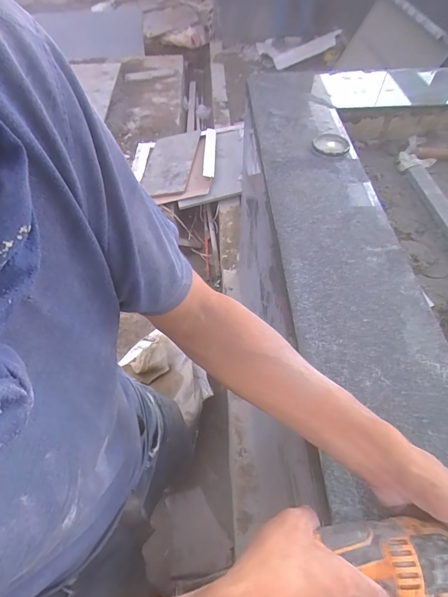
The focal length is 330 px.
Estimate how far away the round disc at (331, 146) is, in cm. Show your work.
Edge pixels: (312, 142), (350, 148)
Real size ≈ 9.4 cm
Size in the image = √((350 - 312)² + (148 - 142)²) = 38 px
Depth = focal length × real size / size in the image = 330 × 9.4 / 38 = 81.6 cm
